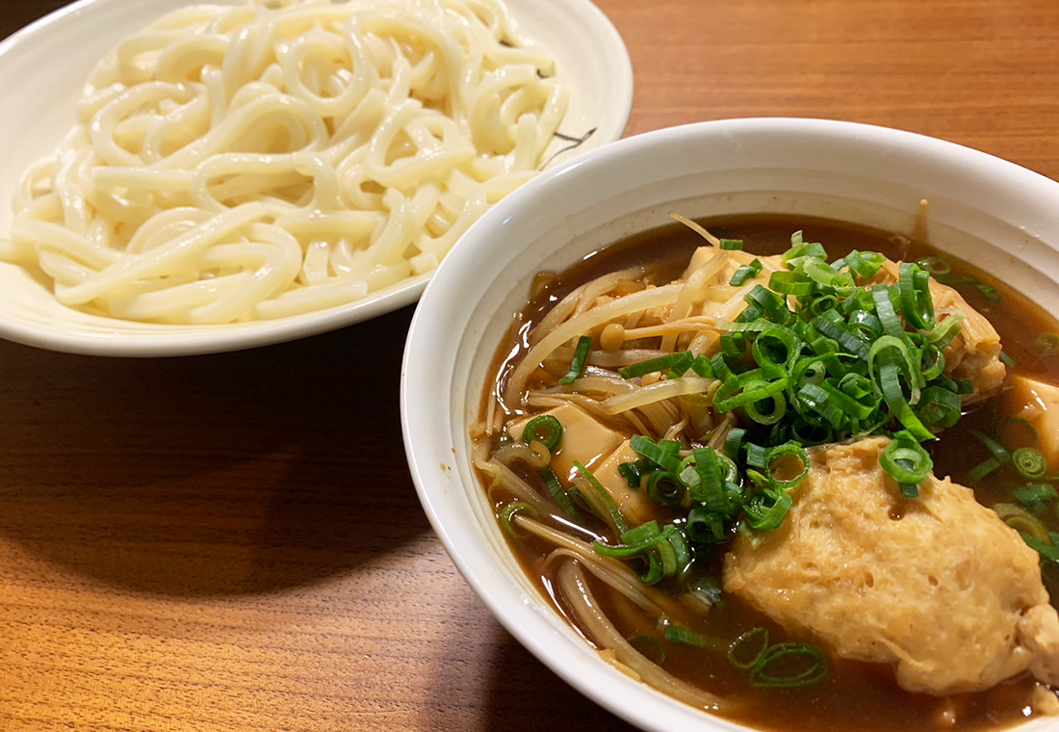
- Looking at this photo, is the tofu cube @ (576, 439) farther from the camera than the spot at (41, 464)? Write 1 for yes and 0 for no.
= 0
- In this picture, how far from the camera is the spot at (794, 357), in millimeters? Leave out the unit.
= 213
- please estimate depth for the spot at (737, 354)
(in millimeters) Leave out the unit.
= 222
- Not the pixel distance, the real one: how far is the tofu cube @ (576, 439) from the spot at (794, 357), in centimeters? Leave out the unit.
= 5.3
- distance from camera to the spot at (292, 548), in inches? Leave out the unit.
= 10.1
